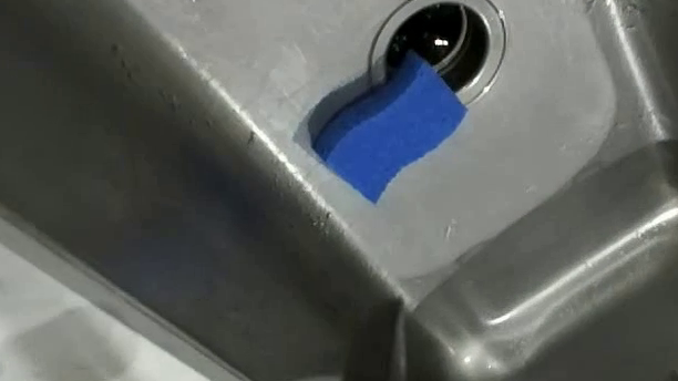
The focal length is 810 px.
From the lens, the spot at pixel (123, 90) is about 21.1 in away.
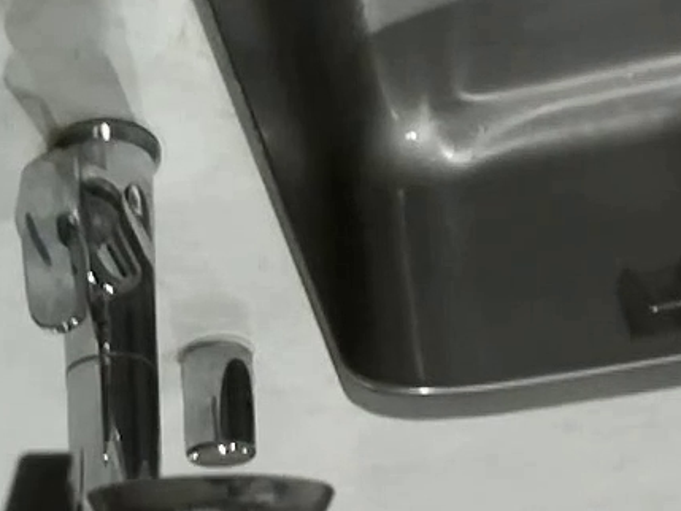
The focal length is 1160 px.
From the lens, the spot at pixel (345, 292) is about 30.6 in away.
